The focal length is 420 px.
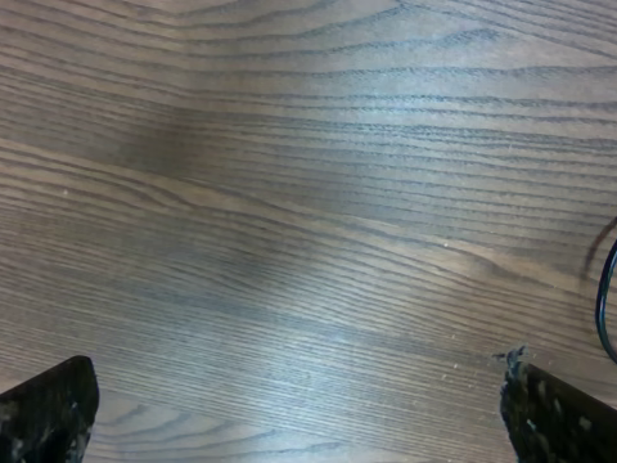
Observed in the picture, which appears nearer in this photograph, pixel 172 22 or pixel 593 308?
pixel 172 22

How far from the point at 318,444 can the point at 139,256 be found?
0.604 feet

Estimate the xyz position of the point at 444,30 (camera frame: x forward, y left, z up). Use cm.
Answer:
(22.9, -7.4, 11.1)

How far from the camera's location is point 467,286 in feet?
0.89

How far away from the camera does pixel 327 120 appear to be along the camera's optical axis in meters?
0.24

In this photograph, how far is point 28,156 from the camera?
0.24 meters

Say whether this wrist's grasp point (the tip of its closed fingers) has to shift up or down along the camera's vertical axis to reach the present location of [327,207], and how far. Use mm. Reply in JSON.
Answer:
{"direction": "up", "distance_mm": 48}

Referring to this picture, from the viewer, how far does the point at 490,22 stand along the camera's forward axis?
228mm

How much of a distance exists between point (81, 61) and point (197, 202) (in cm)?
9.9

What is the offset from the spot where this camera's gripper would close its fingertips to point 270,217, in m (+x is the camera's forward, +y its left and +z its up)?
(0.160, 0.021, 0.042)

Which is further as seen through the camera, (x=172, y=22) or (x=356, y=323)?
(x=356, y=323)

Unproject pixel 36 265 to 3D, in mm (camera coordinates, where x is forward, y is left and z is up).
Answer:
(260, 172, -22)

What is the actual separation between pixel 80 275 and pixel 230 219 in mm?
104

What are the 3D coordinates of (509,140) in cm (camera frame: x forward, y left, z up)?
(24.6, -11.8, 5.3)

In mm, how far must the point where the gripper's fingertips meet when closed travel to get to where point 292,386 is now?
207

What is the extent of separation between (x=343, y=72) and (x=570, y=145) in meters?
0.14

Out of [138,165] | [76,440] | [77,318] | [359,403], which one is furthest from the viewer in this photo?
[359,403]

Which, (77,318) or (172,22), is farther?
(77,318)

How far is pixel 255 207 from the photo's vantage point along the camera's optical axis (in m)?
0.25

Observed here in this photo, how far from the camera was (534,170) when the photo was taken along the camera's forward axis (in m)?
0.25

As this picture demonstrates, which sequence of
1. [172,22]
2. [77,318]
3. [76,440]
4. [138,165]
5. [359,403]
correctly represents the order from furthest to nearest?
[359,403] → [77,318] → [138,165] → [172,22] → [76,440]

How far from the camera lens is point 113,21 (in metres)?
0.22

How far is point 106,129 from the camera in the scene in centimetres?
23.9

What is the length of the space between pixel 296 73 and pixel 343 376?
0.20 metres

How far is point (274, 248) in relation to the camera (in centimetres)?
26.0

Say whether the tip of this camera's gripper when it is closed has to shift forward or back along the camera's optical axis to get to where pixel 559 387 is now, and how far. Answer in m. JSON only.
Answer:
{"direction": "back", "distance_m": 0.017}

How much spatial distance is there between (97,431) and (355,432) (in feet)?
0.61
